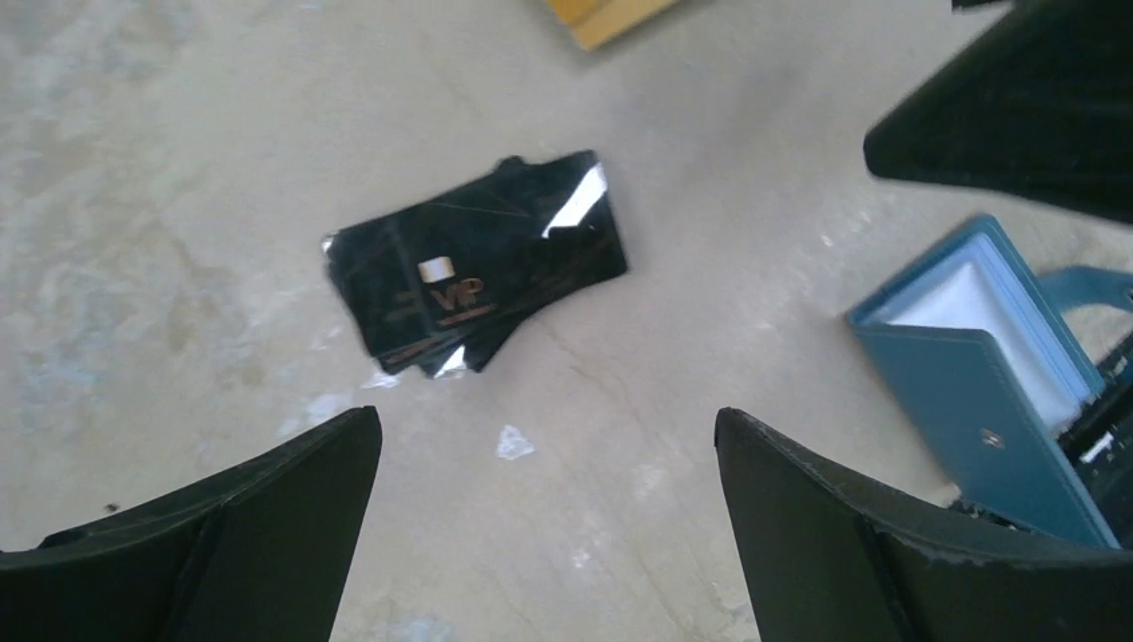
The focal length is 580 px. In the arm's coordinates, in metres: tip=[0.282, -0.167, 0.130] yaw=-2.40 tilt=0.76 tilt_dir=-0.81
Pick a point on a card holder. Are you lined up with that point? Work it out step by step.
Card holder: pixel (973, 348)
Where the gripper would land, going straight down: (559, 355)
Error right in the image ≈ 0.142 m
Error up in the image ≈ 0.013 m
Image right, in the arm's axes = (cos(yaw), sin(yaw)) = (cos(-2.40), sin(-2.40)) = (-0.737, -0.675)
Image up, in the arm's axes = (-sin(yaw), cos(yaw)) = (0.675, -0.737)
Move = error right * image right + error up * image up = 0.142 * (-0.737, -0.675) + 0.013 * (0.675, -0.737) = (-0.096, -0.105) m
Target = tip + move = (0.282, -0.167) + (-0.096, -0.105) = (0.186, -0.272) m
Length of the move = sqrt((-0.096)^2 + (-0.105)^2) = 0.142 m
Lined up (within 0.02 m)? 0.142 >= 0.02, so no
